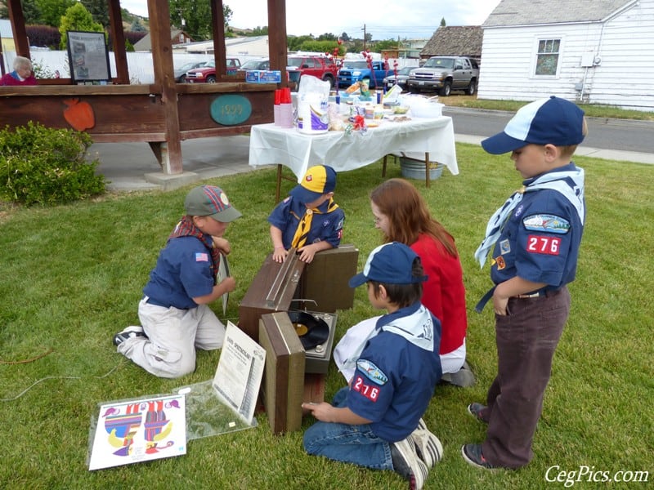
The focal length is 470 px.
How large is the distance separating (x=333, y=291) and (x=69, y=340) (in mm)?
1760

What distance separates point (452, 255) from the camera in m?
2.39

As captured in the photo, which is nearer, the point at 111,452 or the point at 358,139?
the point at 111,452

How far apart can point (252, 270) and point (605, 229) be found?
3.91 metres

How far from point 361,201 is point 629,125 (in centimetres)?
1205

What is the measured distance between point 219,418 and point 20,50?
10.3 metres

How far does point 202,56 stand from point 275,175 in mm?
25743

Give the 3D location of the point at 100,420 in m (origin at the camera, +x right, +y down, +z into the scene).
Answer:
(-1.13, 0.87, 2.31)

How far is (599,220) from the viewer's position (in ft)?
17.8

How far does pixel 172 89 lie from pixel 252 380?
17.2ft

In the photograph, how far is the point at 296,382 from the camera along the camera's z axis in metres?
2.11

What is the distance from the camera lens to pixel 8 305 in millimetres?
3375

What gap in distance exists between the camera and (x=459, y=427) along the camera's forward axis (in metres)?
2.38

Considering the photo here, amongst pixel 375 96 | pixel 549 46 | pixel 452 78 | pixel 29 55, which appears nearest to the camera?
pixel 375 96

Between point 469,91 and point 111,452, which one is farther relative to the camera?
point 469,91

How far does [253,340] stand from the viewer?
7.95 ft

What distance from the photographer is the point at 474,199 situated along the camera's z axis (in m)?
6.16

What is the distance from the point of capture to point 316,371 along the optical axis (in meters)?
2.54

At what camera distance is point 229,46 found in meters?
49.6

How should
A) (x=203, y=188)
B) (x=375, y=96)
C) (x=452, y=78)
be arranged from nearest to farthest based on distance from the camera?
(x=203, y=188), (x=375, y=96), (x=452, y=78)

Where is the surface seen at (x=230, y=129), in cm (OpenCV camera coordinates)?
(-151, -181, 729)

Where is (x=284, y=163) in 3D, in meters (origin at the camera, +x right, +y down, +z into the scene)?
(-0.49, -0.94, 5.37)
